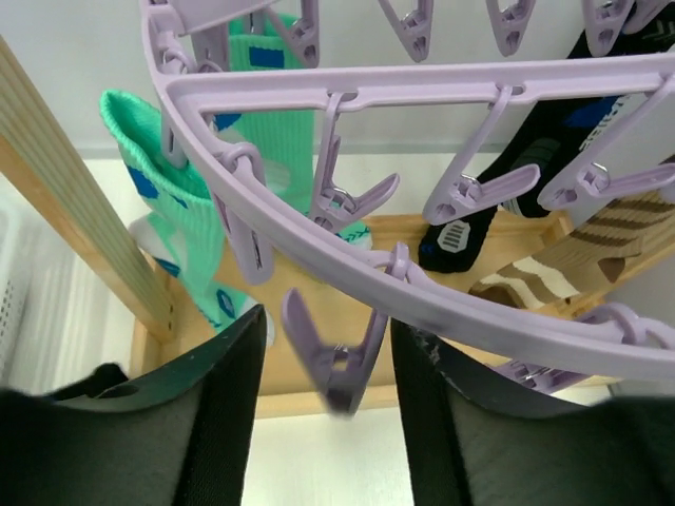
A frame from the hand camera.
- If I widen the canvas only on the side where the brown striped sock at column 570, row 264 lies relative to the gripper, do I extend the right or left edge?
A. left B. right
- B
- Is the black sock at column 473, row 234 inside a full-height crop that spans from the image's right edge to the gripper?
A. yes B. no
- A
